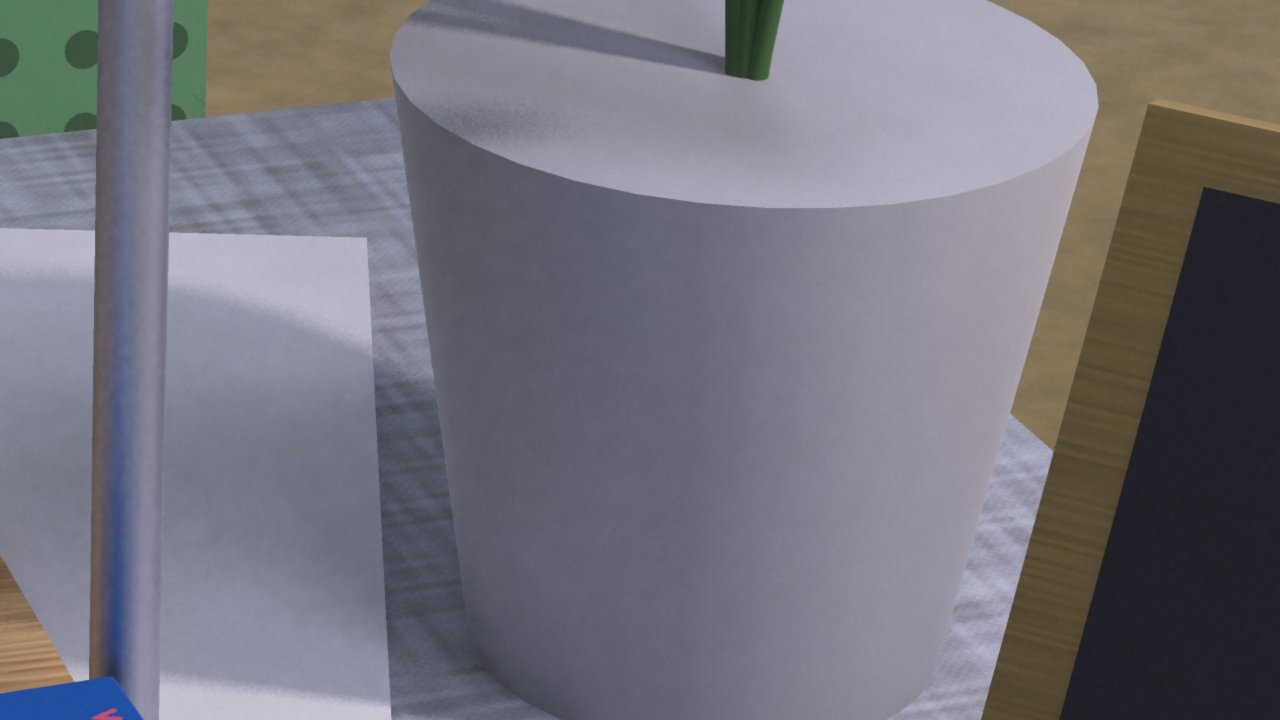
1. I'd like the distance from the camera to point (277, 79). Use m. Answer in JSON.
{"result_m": 3.356}
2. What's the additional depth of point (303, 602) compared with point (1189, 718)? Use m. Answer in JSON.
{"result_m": 0.288}
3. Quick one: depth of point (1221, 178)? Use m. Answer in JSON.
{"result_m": 0.554}
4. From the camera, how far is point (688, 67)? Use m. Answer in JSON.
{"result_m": 0.791}
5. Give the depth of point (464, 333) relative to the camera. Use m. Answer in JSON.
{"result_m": 0.780}
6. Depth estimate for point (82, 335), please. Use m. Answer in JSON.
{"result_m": 0.927}
